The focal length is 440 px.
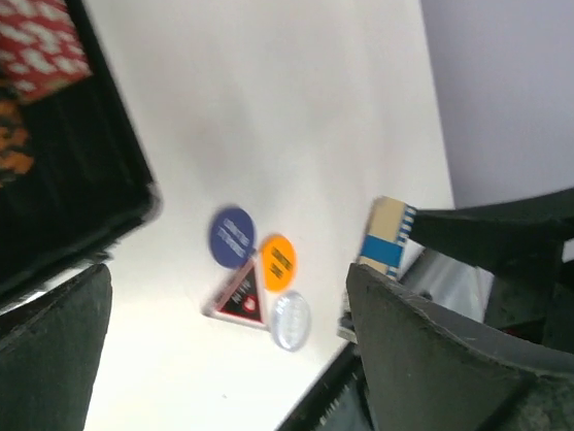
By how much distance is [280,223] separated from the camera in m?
0.396

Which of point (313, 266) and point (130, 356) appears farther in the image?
point (313, 266)

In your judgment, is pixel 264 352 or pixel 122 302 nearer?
pixel 122 302

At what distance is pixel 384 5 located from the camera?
1.796ft

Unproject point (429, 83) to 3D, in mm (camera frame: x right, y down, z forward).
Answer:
(198, -187, 651)

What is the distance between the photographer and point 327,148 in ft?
1.481

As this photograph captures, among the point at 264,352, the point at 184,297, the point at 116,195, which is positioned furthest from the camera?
the point at 264,352

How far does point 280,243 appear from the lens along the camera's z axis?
15.56 inches

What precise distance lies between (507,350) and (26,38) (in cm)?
21.3

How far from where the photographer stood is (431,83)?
65.6cm

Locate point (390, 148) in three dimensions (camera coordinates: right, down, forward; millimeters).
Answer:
(124, -81, 560)

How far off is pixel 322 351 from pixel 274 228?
144mm

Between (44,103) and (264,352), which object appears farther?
(264,352)

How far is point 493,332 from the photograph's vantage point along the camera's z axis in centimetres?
9.1

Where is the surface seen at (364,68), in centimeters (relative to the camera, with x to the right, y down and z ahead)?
(8.5, -16.4, 50.8)

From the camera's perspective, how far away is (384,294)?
118mm

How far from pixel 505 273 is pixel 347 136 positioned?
9.74 inches

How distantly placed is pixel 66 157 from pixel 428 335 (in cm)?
20.5

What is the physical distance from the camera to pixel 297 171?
0.413 m

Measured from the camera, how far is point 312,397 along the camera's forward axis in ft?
1.431

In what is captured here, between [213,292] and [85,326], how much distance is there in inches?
8.68

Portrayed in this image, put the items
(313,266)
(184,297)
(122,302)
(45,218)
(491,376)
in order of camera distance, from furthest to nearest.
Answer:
(313,266) → (184,297) → (122,302) → (45,218) → (491,376)

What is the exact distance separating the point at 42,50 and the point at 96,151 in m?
0.062
